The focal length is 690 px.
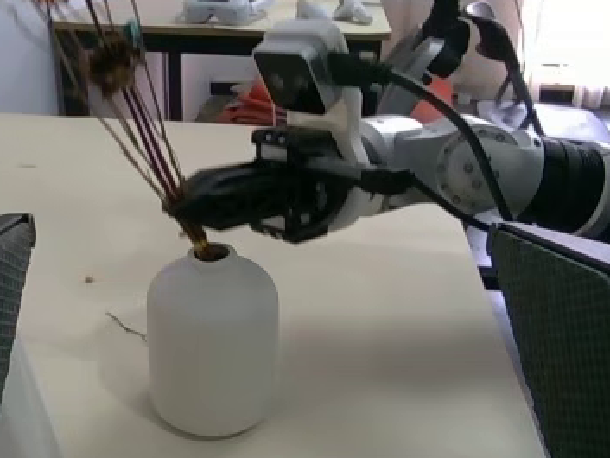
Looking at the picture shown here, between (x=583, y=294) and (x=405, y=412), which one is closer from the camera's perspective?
(x=583, y=294)

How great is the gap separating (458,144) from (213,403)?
20.3cm

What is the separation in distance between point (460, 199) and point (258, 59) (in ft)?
0.49

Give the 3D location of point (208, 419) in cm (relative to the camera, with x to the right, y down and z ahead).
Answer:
(-5.2, 10.1, 36.2)

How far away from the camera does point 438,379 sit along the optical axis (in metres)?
0.44

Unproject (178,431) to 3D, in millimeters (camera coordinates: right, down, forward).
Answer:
(-72, 114, 383)

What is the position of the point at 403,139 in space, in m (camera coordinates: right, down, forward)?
(0.057, -0.054, 0.412)

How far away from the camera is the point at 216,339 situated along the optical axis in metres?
0.34

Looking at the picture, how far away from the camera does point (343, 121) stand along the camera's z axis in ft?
1.20

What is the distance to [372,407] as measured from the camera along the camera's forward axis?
0.41 m

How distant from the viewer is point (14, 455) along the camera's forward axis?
0.25 meters

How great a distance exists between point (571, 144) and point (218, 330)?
243 mm

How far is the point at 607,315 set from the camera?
0.08m

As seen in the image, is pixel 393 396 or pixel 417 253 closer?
pixel 393 396

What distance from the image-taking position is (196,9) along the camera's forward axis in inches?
51.60

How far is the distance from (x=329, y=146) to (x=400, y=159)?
0.200 feet

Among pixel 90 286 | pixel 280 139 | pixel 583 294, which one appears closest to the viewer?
pixel 583 294

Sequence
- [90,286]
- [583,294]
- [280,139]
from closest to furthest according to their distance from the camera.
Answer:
[583,294] → [280,139] → [90,286]

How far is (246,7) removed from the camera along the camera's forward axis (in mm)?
1300

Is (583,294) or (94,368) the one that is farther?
(94,368)

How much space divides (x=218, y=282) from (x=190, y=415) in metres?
0.08

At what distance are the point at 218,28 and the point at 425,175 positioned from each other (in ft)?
3.30

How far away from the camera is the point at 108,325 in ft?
1.53
